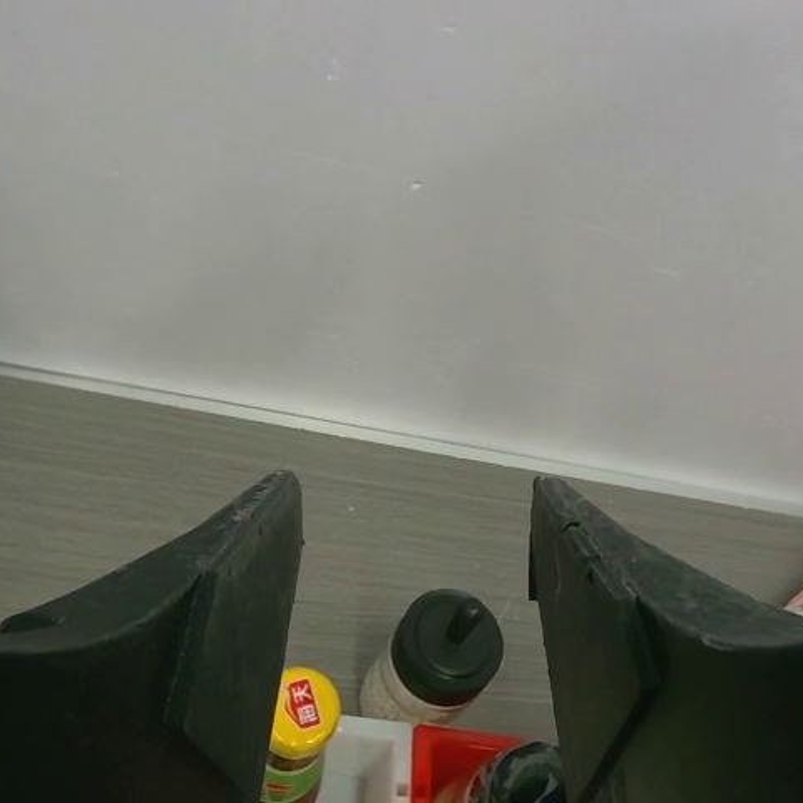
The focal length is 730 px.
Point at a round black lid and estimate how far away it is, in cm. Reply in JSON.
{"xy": [449, 644], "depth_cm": 40.5}
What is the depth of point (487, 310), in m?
0.556
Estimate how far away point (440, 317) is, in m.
0.561
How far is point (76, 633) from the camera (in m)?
0.067
